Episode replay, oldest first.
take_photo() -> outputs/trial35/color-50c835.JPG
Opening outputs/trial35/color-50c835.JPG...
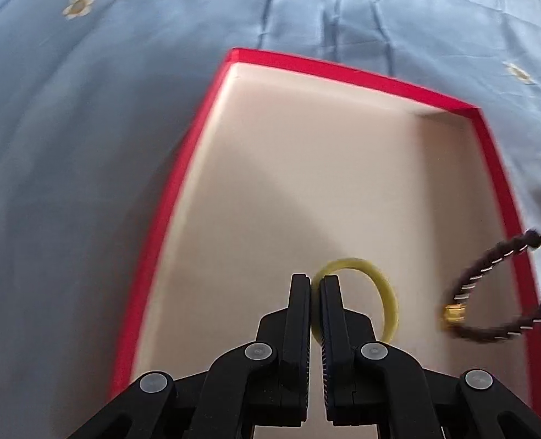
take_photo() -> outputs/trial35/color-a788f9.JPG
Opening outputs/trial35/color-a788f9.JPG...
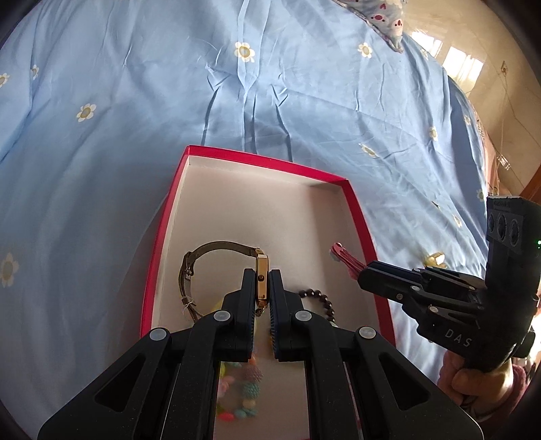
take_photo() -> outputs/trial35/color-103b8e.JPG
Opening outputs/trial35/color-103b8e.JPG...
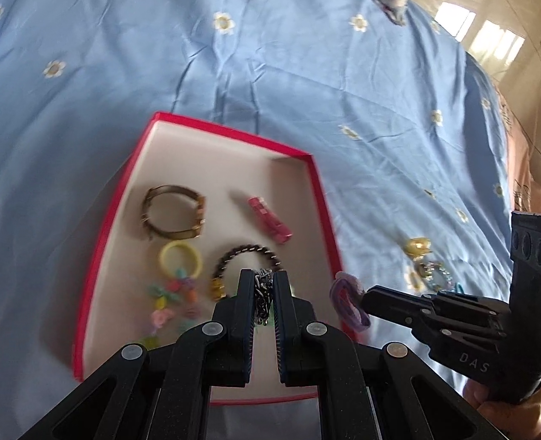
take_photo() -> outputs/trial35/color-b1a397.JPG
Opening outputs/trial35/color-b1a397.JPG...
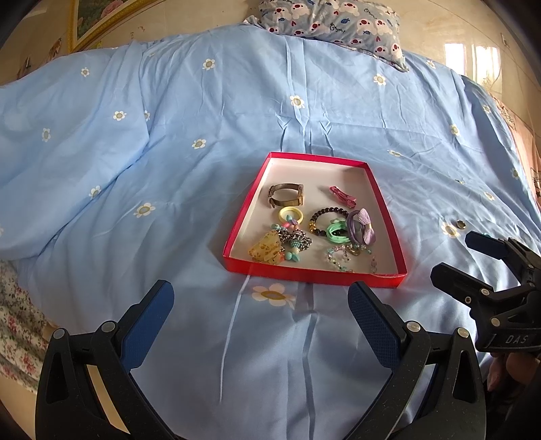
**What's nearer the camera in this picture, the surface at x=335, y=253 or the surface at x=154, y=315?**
the surface at x=154, y=315

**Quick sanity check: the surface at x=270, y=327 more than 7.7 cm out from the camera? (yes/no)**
yes

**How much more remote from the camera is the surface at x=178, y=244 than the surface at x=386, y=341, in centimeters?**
23.4 cm

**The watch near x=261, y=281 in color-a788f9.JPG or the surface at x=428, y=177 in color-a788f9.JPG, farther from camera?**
the surface at x=428, y=177 in color-a788f9.JPG

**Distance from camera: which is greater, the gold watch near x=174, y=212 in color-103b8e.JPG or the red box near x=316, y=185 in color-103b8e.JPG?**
the red box

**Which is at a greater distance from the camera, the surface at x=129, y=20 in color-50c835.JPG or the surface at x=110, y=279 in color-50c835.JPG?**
the surface at x=129, y=20 in color-50c835.JPG

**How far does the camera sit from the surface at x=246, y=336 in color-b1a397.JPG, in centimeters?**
15.9 cm

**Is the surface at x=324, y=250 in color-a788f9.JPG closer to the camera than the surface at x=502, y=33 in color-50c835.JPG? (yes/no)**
yes

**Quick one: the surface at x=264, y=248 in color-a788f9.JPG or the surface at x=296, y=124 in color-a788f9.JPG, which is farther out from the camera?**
the surface at x=296, y=124 in color-a788f9.JPG

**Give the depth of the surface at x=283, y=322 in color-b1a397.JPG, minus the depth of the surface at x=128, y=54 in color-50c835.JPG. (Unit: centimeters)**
-12.3 cm

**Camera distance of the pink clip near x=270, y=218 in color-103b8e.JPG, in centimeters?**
26.9 cm

